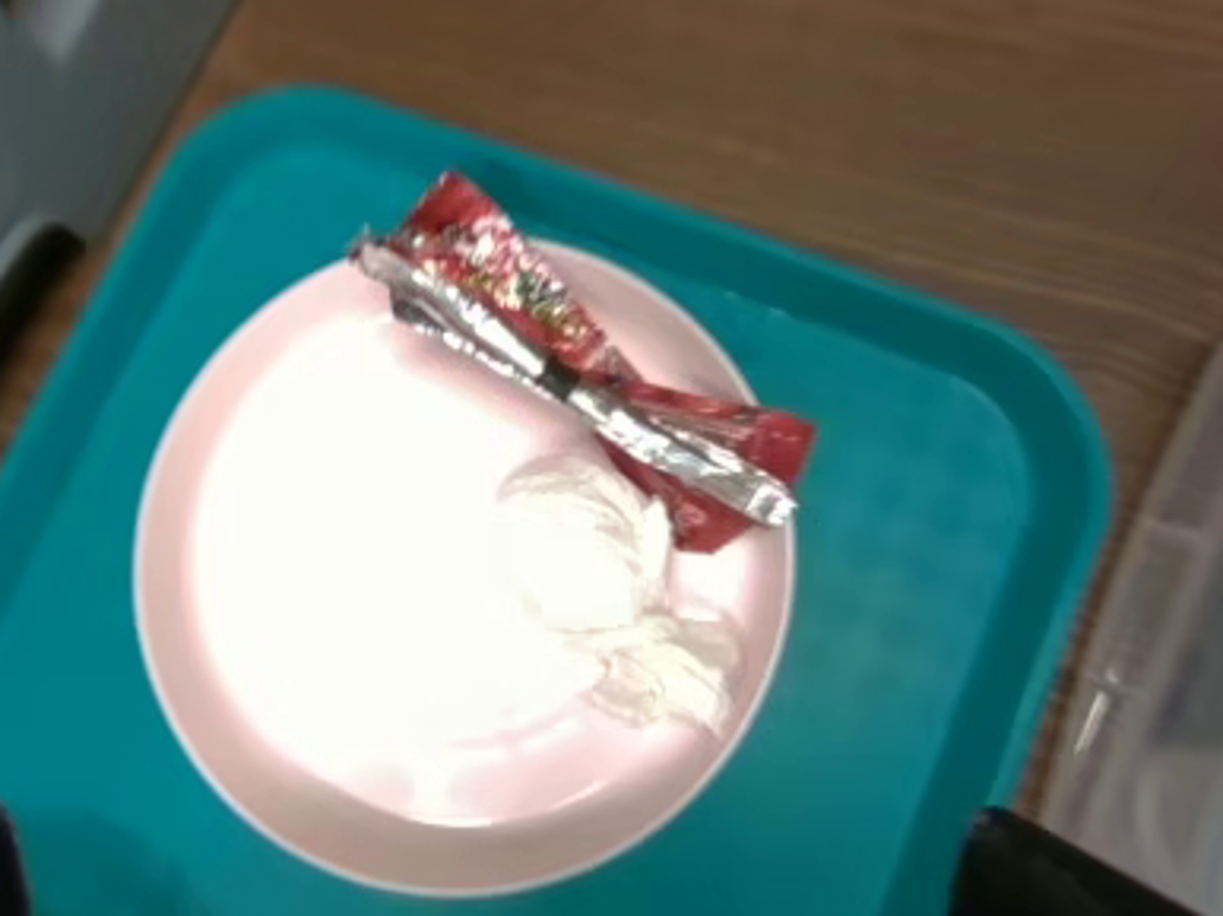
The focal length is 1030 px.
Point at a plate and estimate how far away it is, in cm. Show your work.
Position in the image: (388, 724)
Opposite edges: (157, 461), (699, 789)
Apparent size = √((699 - 157)² + (789 - 461)²) = 634 px
Actual size ≈ 18.1 cm
Depth = focal length · actual size / apparent size = 1030 · 18.1 / 634 = 29.4 cm
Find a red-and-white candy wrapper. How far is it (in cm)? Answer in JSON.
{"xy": [461, 239], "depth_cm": 28.8}
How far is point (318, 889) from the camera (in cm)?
29.4
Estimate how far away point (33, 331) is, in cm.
35.1
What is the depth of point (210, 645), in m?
0.302
